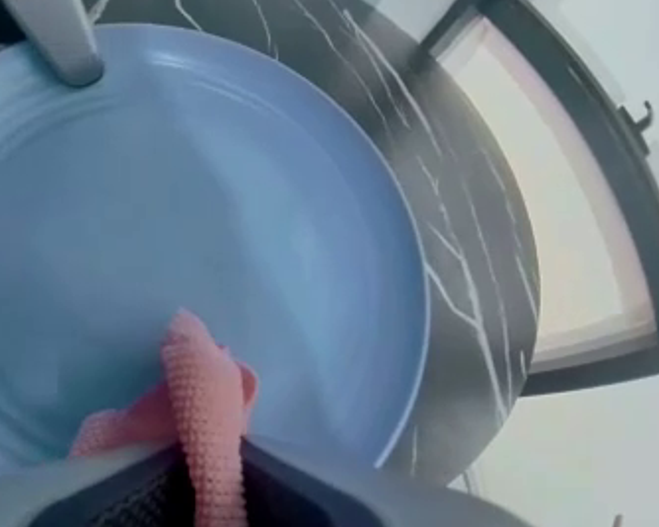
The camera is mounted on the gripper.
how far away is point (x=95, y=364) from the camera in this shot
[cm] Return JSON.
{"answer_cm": 8}
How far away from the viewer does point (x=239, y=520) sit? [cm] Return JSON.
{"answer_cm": 7}
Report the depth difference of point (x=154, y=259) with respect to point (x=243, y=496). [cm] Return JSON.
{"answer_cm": 4}
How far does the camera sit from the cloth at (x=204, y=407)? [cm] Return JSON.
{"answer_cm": 8}
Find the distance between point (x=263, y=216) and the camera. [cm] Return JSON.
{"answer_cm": 15}
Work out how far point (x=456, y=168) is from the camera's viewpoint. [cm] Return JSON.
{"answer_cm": 33}
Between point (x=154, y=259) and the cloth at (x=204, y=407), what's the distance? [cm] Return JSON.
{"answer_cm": 7}
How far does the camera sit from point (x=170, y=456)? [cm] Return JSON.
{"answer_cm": 7}
